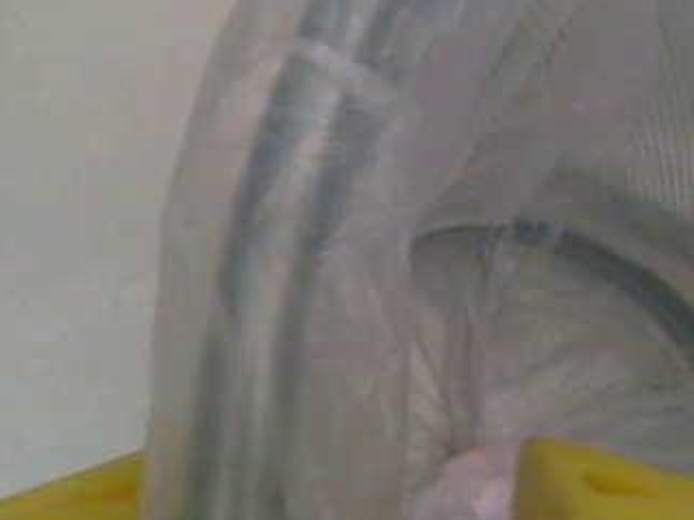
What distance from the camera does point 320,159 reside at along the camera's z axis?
0.077 meters

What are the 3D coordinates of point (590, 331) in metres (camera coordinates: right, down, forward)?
(0.101, 0.029, 0.361)

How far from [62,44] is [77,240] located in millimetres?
87

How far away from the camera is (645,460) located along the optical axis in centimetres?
35.4

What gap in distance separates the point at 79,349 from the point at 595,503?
28.7 cm

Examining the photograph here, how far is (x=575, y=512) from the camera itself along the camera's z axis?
7.5cm

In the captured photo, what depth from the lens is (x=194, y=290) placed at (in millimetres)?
76

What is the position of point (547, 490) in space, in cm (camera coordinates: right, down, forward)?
(1.9, 2.1, 8.2)

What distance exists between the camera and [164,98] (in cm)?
36.4

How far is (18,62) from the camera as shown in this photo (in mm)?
355

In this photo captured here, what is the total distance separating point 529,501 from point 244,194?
4.3 cm

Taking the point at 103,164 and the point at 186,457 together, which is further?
the point at 103,164

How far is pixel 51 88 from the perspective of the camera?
1.166ft

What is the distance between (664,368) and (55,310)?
9.78 inches

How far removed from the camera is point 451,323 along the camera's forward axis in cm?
35.0

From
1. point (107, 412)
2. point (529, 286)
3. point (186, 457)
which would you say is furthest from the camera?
point (529, 286)

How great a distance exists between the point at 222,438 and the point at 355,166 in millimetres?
26

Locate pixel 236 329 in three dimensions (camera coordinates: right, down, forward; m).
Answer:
(-0.009, 0.006, 0.074)

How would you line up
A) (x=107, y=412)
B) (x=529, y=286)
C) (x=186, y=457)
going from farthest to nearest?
(x=529, y=286), (x=107, y=412), (x=186, y=457)

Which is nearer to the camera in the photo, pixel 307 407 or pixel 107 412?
pixel 307 407

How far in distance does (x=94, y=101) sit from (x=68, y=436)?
0.136 meters

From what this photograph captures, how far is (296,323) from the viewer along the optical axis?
75 millimetres

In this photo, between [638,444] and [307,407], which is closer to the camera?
[307,407]
